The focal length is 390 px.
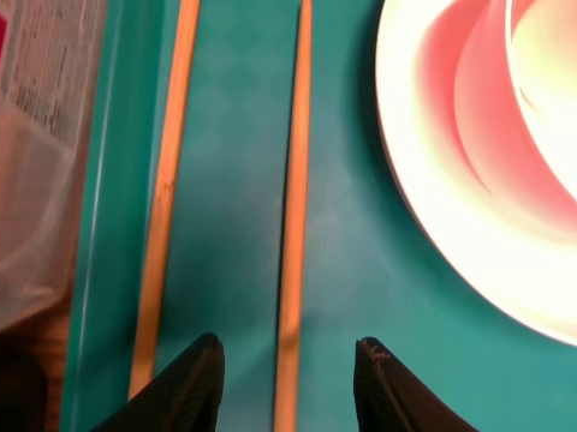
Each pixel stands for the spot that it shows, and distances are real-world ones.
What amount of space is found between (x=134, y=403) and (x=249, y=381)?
80 millimetres

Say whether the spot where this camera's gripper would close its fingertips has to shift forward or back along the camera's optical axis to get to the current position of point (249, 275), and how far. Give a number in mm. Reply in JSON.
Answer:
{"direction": "forward", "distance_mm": 44}

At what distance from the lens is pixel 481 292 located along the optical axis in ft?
0.422

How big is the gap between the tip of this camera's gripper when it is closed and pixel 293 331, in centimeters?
4.3

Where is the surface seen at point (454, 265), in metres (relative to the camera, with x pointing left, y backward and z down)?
(-0.056, -0.130, 0.017)

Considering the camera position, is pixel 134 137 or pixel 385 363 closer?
pixel 385 363

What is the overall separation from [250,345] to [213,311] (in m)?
0.018

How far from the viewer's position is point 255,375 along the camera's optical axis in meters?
0.136

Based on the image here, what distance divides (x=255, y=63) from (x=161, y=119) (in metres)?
0.041

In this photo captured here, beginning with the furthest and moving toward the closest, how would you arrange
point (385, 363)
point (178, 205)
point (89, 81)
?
point (178, 205)
point (89, 81)
point (385, 363)

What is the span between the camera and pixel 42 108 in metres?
0.092

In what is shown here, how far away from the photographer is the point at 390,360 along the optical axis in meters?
0.077

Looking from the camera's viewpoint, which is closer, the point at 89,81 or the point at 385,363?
the point at 385,363

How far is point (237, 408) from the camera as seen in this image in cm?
13.4

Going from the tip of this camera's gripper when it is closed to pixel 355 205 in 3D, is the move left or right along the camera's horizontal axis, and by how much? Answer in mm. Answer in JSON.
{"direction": "right", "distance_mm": 25}

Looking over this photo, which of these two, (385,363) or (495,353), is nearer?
(385,363)

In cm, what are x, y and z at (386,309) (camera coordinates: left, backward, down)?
(-3.6, -14.5, 3.5)

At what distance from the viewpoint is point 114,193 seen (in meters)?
0.127

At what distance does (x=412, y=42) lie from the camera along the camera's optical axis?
14.4 centimetres

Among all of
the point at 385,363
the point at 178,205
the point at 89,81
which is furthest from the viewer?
the point at 178,205

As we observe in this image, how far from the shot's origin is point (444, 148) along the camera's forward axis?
14.3 centimetres

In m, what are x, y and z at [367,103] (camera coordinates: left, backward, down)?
(-0.031, -0.153, -0.044)

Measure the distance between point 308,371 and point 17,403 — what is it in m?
0.091

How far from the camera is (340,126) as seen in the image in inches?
5.91

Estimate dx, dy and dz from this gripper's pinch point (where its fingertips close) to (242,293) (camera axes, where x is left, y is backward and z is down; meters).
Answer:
(0.016, -0.043, -0.007)

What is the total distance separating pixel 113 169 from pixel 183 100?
35 mm

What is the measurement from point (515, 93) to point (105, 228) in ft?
0.421
